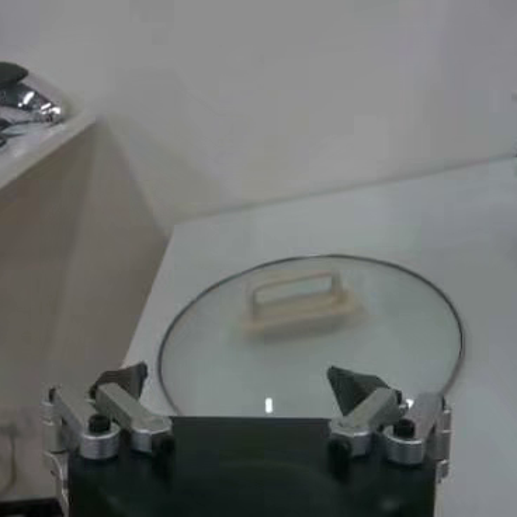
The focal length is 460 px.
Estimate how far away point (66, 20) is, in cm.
64.5
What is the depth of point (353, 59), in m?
0.644
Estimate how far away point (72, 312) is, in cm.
89.1
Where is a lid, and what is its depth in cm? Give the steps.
Location: (298, 316)
Edge pixels: (165, 336), (462, 336)
Apparent size = 462 − 165 = 297 px
Actual size ≈ 28.4 cm
Distance from the camera = focal length × actual size ÷ apparent size = 460 × 28.4 ÷ 297 = 44.0 cm
